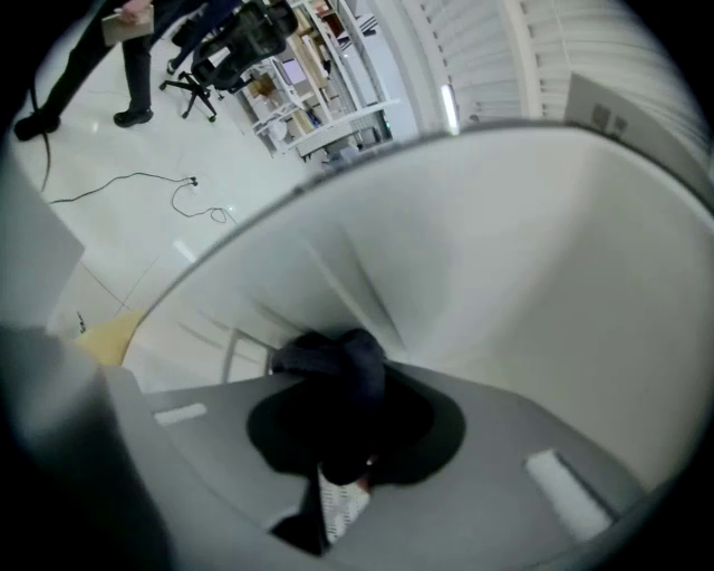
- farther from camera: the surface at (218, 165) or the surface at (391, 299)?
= surface at (218, 165)
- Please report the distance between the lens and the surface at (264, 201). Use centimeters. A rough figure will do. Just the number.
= 168
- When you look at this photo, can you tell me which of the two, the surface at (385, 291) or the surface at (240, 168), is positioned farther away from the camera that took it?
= surface at (240, 168)
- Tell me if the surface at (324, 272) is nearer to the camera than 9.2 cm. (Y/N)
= Y
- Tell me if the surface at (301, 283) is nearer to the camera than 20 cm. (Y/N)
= Y
